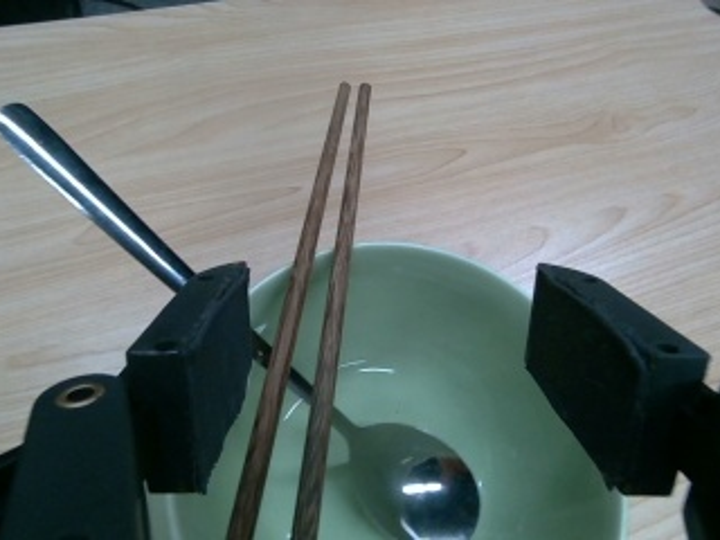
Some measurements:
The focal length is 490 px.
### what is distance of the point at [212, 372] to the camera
7.8cm

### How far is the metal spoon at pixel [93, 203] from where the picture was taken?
11.9cm

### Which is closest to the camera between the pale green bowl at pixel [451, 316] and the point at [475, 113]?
The pale green bowl at pixel [451, 316]

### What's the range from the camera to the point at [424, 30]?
33.7cm

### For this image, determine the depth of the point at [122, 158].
25.7cm

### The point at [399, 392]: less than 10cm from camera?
No

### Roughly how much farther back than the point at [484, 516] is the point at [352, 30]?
16.1cm

